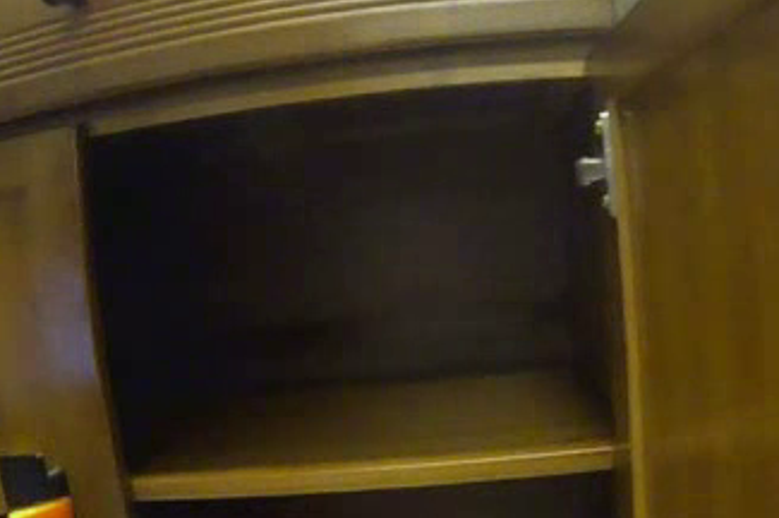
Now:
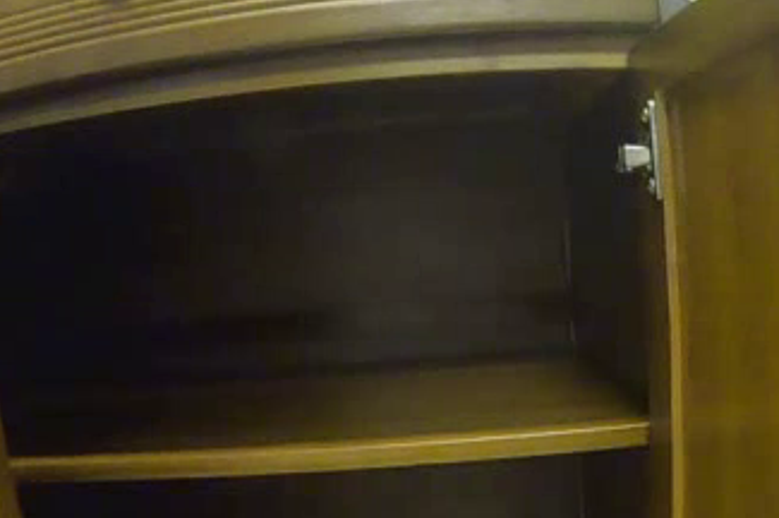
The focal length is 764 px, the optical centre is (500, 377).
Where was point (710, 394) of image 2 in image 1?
[667, 404]
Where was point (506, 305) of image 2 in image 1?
[499, 316]
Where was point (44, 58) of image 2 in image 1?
[8, 88]
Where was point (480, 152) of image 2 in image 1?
[468, 162]
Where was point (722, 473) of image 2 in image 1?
[680, 481]
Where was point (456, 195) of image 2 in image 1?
[445, 206]
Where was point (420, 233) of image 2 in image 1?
[410, 245]
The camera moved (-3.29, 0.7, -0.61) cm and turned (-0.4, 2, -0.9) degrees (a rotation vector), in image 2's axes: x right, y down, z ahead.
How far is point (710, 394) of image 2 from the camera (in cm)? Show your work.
In image 1: (667, 404)
Lens distortion: small
Without the rotation = (667, 404) rotated by (0.4, -2, 0.9) degrees = (639, 401)
Parallax in x = 639 − 710 = -71 px
Pixels from centre = 639 − 500 = 139 px
Depth = (focal length × move right − pixels from centre × move ahead) ÷ parallax = (764 × (-3.29) − 139 × (-0.61)) ÷ (-71) = (-2513.56 − (-84.79)) ÷ (-71) = -2428.77 ÷ (-71) = 34.2 cm
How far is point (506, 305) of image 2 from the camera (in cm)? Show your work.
In image 1: (499, 316)
Lens distortion: too large to triangulate
Estimated depth ≈ 75.8 cm
